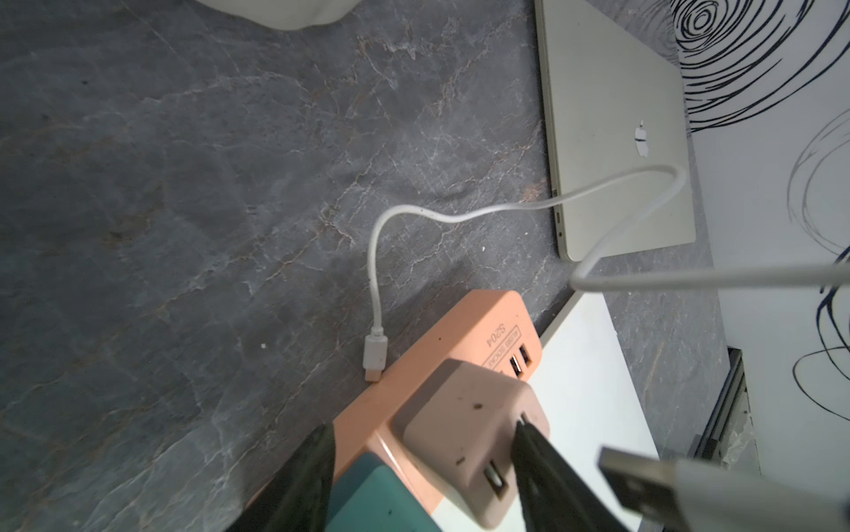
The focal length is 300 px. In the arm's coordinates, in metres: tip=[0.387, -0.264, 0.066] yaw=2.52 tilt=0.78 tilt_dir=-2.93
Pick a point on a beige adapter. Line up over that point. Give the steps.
Beige adapter: at (459, 438)
Spot straight below the gripper: (353, 387)
Error right in the picture ~ 0.011 m
Error up in the picture ~ 0.000 m
Picture right, in the arm's axes = (cos(yaw), sin(yaw)) = (cos(2.52), sin(2.52)) = (-0.813, 0.582)
Picture up, in the arm's axes = (-sin(yaw), cos(yaw)) = (-0.582, -0.813)
Move = error right * picture right + error up * picture up = 0.011 * (-0.813, 0.582) + 0.000 * (-0.582, -0.813) = (-0.009, 0.006) m
Goal = tip + move = (0.387, -0.264) + (-0.009, 0.006) = (0.378, -0.258) m
Distance to move = sqrt((-0.009)**2 + 0.006**2) = 0.011 m
Lined up before moving (within 0.02 m)? 0.011 < 0.02, so yes
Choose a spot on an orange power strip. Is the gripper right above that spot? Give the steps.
Orange power strip: at (478, 322)
Spot straight below the gripper: (353, 387)
Error right in the picture ~ 0.055 m
Error up in the picture ~ 0.030 m
Picture right, in the arm's axes = (cos(yaw), sin(yaw)) = (cos(2.52), sin(2.52)) = (-0.813, 0.582)
Picture up, in the arm's axes = (-sin(yaw), cos(yaw)) = (-0.582, -0.813)
Move = error right * picture right + error up * picture up = 0.055 * (-0.813, 0.582) + 0.030 * (-0.582, -0.813) = (-0.062, 0.008) m
Goal = tip + move = (0.387, -0.264) + (-0.062, 0.008) = (0.325, -0.256) m
Distance to move = sqrt((-0.062)**2 + 0.008**2) = 0.063 m
Lined up (within 0.02 m)? 0.063 >= 0.02, so no
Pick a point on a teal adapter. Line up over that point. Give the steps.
Teal adapter: at (372, 498)
Spot straight below the gripper: (353, 387)
Error right in the picture ~ -0.012 m (as if seen from straight overhead; perspective puts the point's pixel right of the landing spot)
Error up in the picture ~ -0.018 m
Picture right, in the arm's axes = (cos(yaw), sin(yaw)) = (cos(2.52), sin(2.52)) = (-0.813, 0.582)
Picture up, in the arm's axes = (-sin(yaw), cos(yaw)) = (-0.582, -0.813)
Move = error right * picture right + error up * picture up = -0.012 * (-0.813, 0.582) + (-0.018) * (-0.582, -0.813) = (0.020, 0.008) m
Goal = tip + move = (0.387, -0.264) + (0.020, 0.008) = (0.407, -0.256) m
Distance to move = sqrt(0.020**2 + 0.008**2) = 0.022 m
Lined up before moving (within 0.02 m)? 0.022 >= 0.02, so no
